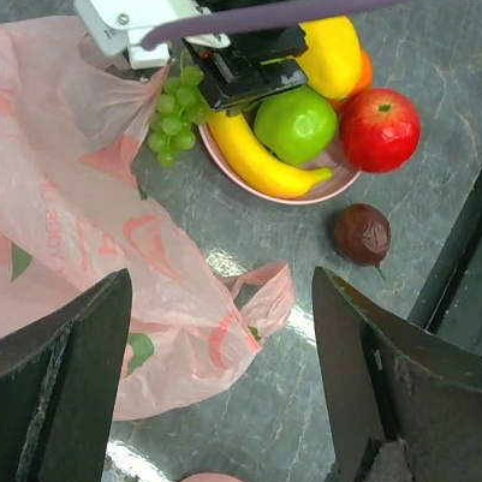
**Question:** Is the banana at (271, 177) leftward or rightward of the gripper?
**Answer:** Right.

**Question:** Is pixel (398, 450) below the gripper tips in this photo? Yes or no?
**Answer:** Yes.

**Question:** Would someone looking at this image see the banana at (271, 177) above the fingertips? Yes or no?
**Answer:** Yes.

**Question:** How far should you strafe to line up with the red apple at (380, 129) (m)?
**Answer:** 0.146 m right.

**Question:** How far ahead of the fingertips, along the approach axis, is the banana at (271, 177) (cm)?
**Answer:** 24.4 cm.

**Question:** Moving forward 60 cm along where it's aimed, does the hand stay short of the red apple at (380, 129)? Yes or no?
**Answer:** No.

